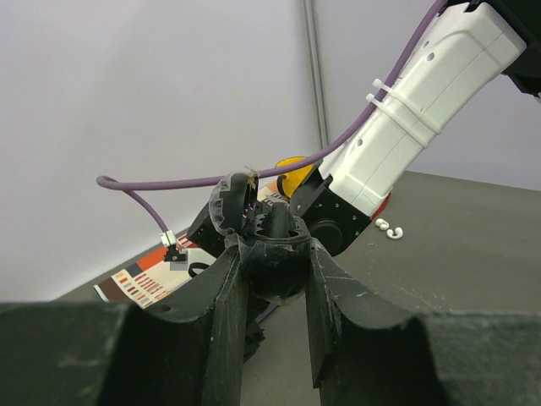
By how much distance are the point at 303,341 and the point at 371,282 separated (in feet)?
0.479

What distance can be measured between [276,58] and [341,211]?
72.7 centimetres

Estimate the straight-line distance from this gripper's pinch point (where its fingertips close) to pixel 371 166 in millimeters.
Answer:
169

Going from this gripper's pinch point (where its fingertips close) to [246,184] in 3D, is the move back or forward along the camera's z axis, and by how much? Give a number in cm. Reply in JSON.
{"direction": "back", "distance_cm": 3.8}

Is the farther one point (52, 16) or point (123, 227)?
point (123, 227)

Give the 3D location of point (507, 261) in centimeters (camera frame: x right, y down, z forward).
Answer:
(35.5, 8.9, 49.8)

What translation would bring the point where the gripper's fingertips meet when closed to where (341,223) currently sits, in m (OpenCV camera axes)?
(0.060, -0.001, 0.149)

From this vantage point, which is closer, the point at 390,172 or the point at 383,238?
the point at 390,172

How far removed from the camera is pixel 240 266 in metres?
0.111

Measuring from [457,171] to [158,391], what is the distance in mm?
908

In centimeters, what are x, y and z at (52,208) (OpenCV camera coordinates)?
(-41.6, 0.9, 61.2)

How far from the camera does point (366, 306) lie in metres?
0.075

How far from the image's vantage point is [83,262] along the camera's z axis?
67.0 centimetres

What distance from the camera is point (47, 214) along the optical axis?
1.998ft

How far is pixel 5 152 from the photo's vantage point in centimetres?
54.9

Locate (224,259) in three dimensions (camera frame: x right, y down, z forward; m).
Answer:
(-0.018, 0.020, 0.117)

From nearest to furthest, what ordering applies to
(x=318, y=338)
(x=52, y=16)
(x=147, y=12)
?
(x=318, y=338) → (x=52, y=16) → (x=147, y=12)

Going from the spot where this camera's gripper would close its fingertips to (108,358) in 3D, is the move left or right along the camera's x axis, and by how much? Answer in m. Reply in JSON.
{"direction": "left", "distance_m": 0.018}

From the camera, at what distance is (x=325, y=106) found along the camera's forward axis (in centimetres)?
103.4

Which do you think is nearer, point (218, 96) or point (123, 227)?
point (123, 227)

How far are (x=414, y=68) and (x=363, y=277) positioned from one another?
34.5 cm

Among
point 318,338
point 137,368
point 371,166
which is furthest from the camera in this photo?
point 371,166

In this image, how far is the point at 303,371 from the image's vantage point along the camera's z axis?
1.303 ft

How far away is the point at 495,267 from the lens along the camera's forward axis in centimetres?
49.2

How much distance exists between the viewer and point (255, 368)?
0.414 meters

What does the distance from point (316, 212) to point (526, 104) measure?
629mm

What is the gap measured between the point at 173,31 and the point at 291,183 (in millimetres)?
412
